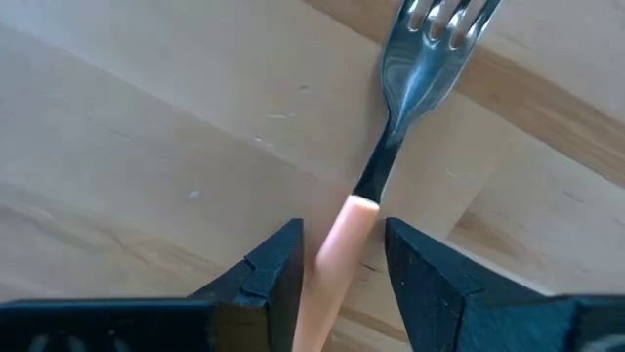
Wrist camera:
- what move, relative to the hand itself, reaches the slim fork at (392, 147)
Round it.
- right: 1 centimeter, up: 3 centimeters, forward: 0 centimeters
